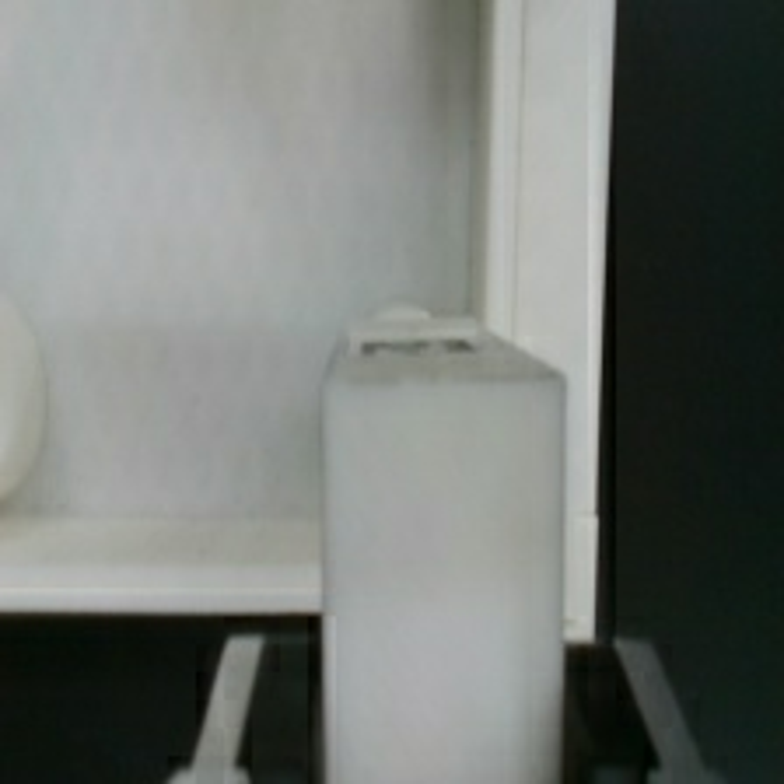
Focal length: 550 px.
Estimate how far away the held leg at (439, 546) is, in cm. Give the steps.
Real span ≈ 2.9 cm
Edge pixels: (323, 546), (561, 546)
Apparent span = 561 − 323 = 238 px
Depth = focal length × real span ÷ apparent span = 550 × 2.9 ÷ 238 = 6.7 cm
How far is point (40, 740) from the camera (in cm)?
16.8
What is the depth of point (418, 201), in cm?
15.3
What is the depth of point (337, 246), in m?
0.154
